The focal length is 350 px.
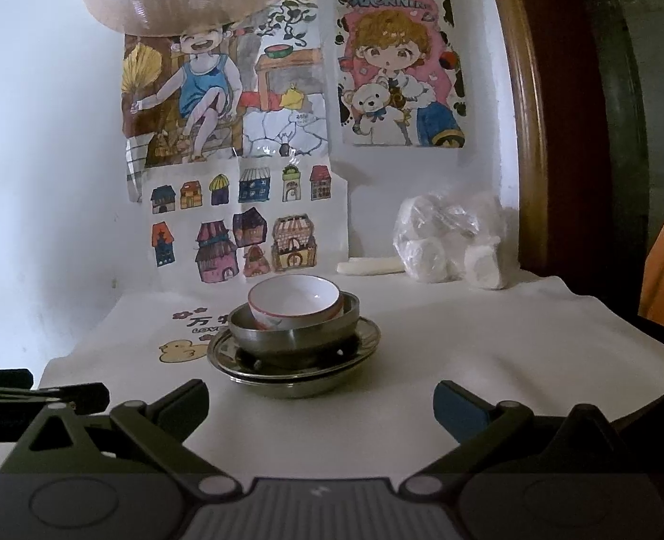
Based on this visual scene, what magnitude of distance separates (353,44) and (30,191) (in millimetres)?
699

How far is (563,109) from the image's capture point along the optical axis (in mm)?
512

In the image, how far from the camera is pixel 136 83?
50.6 cm

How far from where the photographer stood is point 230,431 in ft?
0.800

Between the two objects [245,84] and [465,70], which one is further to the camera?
[465,70]

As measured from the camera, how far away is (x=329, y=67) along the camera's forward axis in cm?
56.9

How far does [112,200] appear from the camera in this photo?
1.816 ft

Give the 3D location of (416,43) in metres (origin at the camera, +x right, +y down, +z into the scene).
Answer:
(0.168, -0.449, 0.578)

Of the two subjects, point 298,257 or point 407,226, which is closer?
point 407,226

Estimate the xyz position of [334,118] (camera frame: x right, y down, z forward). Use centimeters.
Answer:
(0.5, -27.2, 59.4)

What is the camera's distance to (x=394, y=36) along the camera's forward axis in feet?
1.872

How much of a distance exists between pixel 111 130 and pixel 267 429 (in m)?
0.593

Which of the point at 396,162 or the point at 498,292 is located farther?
the point at 396,162

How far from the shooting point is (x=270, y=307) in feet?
1.080

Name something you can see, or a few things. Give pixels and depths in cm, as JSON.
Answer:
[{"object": "table", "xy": [507, 348], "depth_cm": 33.9}, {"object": "steel bowl", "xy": [293, 336], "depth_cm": 28.0}, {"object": "white stick", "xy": [369, 266], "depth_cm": 63.7}, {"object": "steel plate", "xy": [293, 367], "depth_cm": 28.7}]

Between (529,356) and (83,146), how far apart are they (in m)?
0.775

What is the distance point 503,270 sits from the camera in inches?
19.89

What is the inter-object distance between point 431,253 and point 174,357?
417mm
